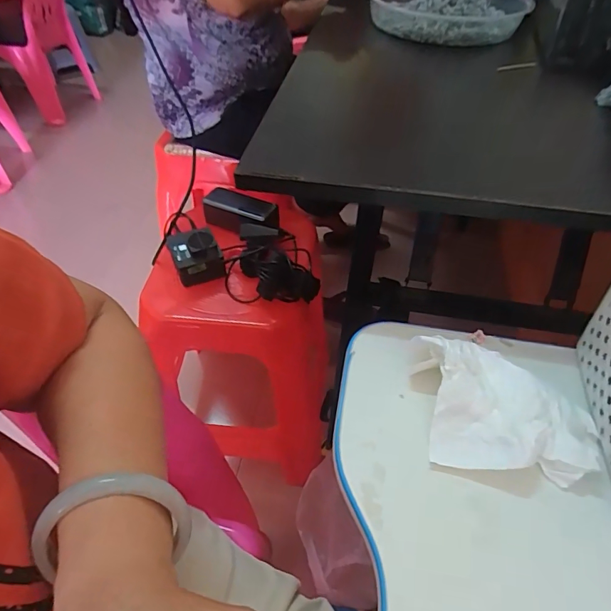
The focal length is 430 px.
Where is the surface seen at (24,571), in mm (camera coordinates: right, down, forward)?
(-127, 120, 183)

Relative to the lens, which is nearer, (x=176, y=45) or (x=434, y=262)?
(x=176, y=45)

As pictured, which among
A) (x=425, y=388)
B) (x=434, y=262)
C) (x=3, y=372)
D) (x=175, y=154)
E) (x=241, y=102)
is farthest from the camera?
(x=434, y=262)

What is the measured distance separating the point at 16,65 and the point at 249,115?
1.943 metres

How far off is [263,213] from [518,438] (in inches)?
22.55

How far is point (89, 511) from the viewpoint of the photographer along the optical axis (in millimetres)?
182

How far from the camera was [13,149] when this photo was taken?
203.2 centimetres

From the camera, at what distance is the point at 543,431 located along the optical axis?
0.294 metres

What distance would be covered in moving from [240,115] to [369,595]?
2.887 ft

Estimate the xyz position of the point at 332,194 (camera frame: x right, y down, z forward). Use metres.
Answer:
(0.024, -0.091, 0.369)

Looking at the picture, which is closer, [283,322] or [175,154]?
[283,322]

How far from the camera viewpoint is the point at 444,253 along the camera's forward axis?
146.1 centimetres

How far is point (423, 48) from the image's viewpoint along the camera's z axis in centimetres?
63.3

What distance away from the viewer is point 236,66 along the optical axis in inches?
32.57

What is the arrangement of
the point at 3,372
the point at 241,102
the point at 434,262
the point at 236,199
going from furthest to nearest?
the point at 434,262 → the point at 241,102 → the point at 236,199 → the point at 3,372

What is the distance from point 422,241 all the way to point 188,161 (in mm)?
829

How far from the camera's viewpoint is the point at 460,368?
0.324 metres

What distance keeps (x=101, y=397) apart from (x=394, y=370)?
221 millimetres

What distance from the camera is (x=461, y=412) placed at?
31.4 cm

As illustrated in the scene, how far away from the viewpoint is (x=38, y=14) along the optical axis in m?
2.098

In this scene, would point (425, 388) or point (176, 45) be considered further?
point (176, 45)

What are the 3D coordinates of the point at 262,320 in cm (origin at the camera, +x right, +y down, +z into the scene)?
(-6.4, 2.5, 64.0)

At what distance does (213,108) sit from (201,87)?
0.129ft
